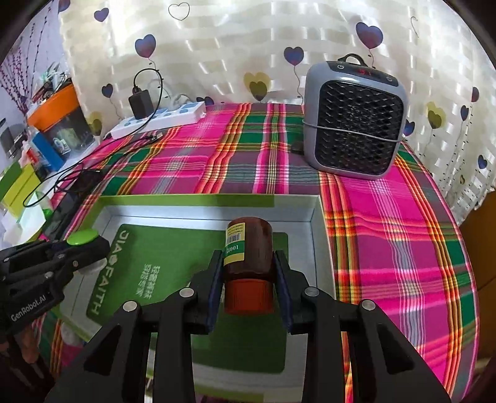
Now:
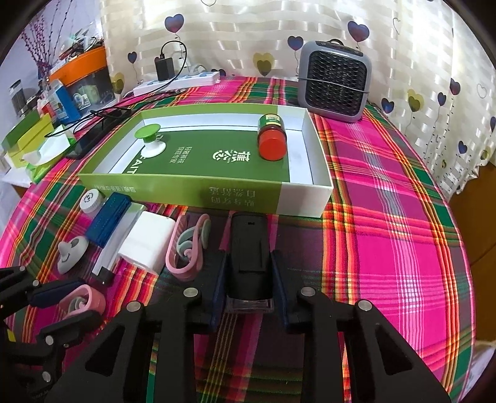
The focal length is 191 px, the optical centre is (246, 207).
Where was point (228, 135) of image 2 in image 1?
[205, 245]
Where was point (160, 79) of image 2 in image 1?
[137, 117]
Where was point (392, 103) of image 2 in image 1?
[413, 123]
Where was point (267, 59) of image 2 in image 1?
[261, 80]
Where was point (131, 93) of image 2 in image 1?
[109, 135]
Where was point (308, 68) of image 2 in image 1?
[319, 110]
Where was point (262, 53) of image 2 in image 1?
[254, 73]
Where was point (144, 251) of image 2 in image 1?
out of view
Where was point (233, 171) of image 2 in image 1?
hidden
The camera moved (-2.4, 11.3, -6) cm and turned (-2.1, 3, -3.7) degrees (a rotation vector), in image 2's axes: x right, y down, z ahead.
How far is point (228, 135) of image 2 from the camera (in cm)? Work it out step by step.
Same point in image 1: (205, 245)
Lens distortion: small
Corrected for the turn = (205, 245) rotated by (2.1, -3, 3.7) degrees = (193, 235)
Parallax in y = 235 − 135 = 100 px
Pixels from centre = 235 − 207 = 28 px
Depth = (focal length × move down − pixels from centre × move ahead) / parallax = (191 × 11.3 − 28 × (-6)) / 100 = (2158.3 − (-168)) / 100 = 2326.3 / 100 = 23.3 cm
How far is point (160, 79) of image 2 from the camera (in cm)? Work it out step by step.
Same point in image 1: (137, 117)
Lens distortion: too large to triangulate
Estimated depth ≈ 40.3 cm
